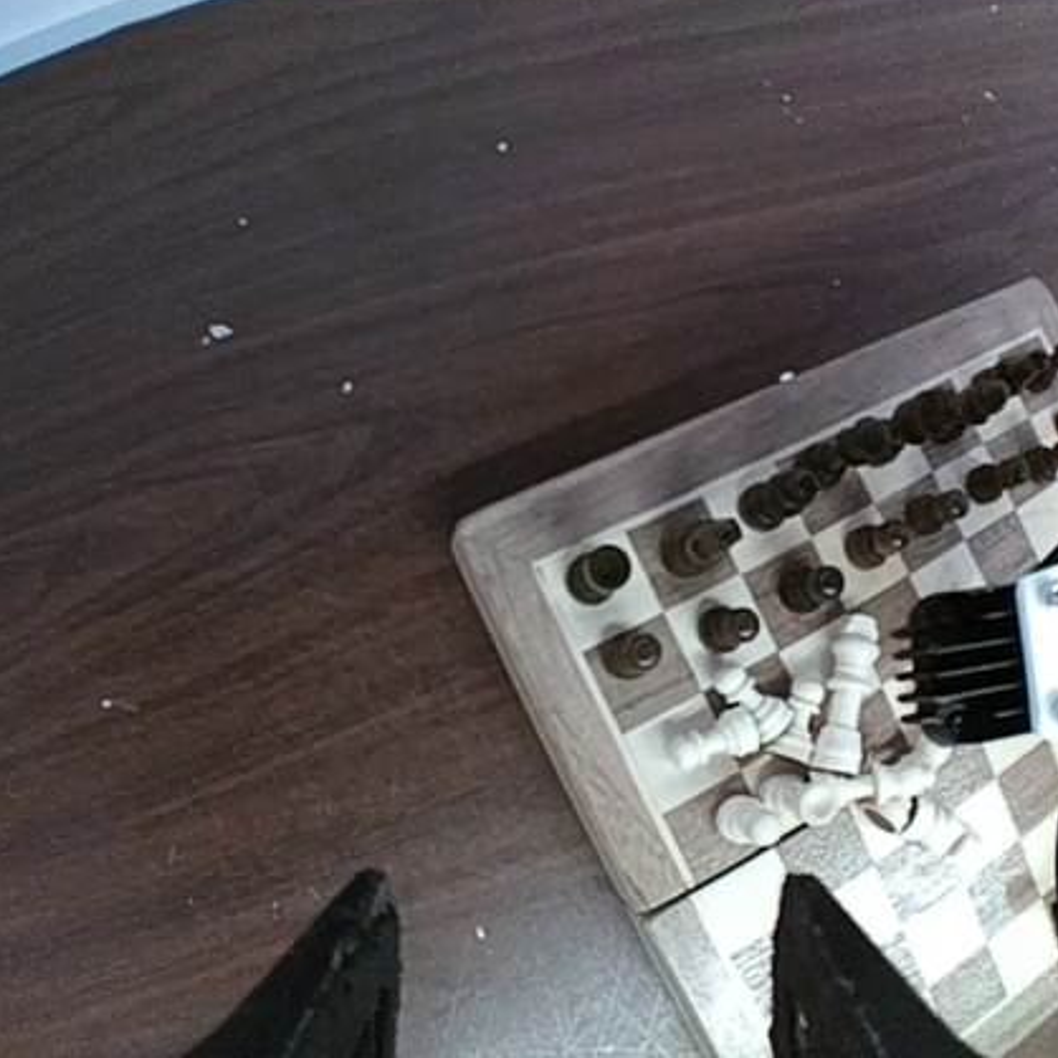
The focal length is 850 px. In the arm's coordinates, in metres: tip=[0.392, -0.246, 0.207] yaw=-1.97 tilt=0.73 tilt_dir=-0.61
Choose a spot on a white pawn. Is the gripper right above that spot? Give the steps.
White pawn: pixel (745, 823)
Where the gripper would land: (484, 790)
Offset right in the image ≈ 0.082 m
Offset up in the image ≈ -0.010 m
Image right, in the arm's axes = (cos(yaw), sin(yaw)) = (cos(-1.97), sin(-1.97)) = (-0.389, -0.921)
Image up, in the arm's axes = (-sin(yaw), cos(yaw)) = (0.921, -0.389)
Move = offset right * image right + offset up * image up = 0.082 * (-0.389, -0.921) + (-0.010) * (0.921, -0.389) = (-0.041, -0.072) m
Goal = tip + move = (0.392, -0.246) + (-0.041, -0.072) = (0.351, -0.318) m
Length of the move = sqrt((-0.041)^2 + (-0.072)^2) = 0.083 m
Lined up (within 0.02 m)? 0.083 >= 0.02, so no
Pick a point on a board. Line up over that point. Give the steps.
Board: pixel (965, 932)
Where the gripper would land: (484, 790)
Offset right in the image ≈ 0.178 m
Offset up in the image ≈ -0.065 m
Image right, in the arm's axes = (cos(yaw), sin(yaw)) = (cos(-1.97), sin(-1.97)) = (-0.389, -0.921)
Image up, in the arm's axes = (-sin(yaw), cos(yaw)) = (0.921, -0.389)
Move = offset right * image right + offset up * image up = 0.178 * (-0.389, -0.921) + (-0.065) * (0.921, -0.389) = (-0.129, -0.139) m
Goal = tip + move = (0.392, -0.246) + (-0.129, -0.139) = (0.263, -0.385) m
Length of the move = sqrt((-0.129)^2 + (-0.139)^2) = 0.190 m
Lined up before moving (within 0.02 m)? 0.190 >= 0.02, so no
